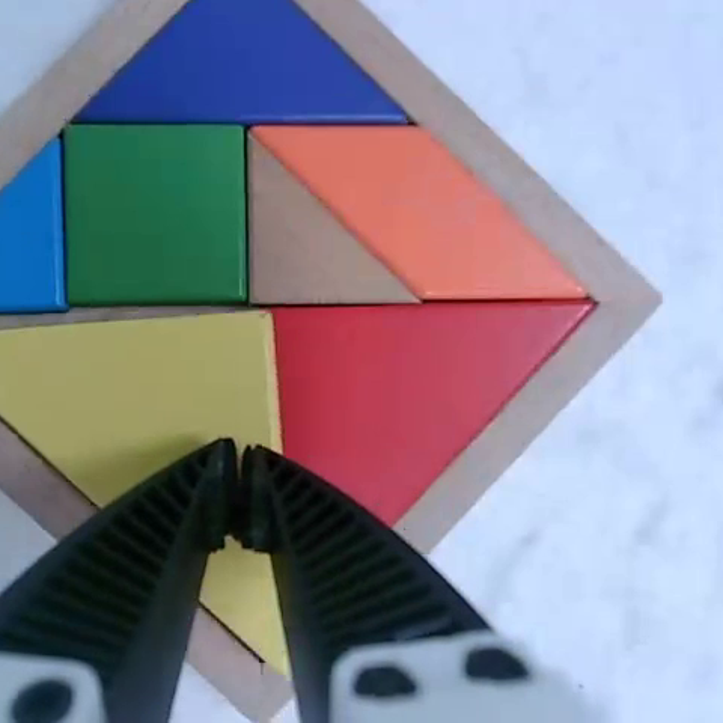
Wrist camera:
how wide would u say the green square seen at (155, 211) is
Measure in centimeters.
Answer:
The green square seen at (155, 211) is roughly 3.6 centimeters across.
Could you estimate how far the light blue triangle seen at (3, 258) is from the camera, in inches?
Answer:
The distance between the lens and the light blue triangle seen at (3, 258) is 5.2 inches.
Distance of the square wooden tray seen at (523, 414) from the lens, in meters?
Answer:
Seen from the camera, the square wooden tray seen at (523, 414) lies at a depth of 0.140 meters.
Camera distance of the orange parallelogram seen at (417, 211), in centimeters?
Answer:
In camera coordinates, the orange parallelogram seen at (417, 211) has a depth of 13.8 centimeters.
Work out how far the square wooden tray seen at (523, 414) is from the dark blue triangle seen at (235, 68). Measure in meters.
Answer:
The square wooden tray seen at (523, 414) and the dark blue triangle seen at (235, 68) sit about 0.091 meters from each other.
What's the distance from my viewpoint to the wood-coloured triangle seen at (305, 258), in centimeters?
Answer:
Seen from the camera, the wood-coloured triangle seen at (305, 258) lies at a depth of 13.7 centimeters.
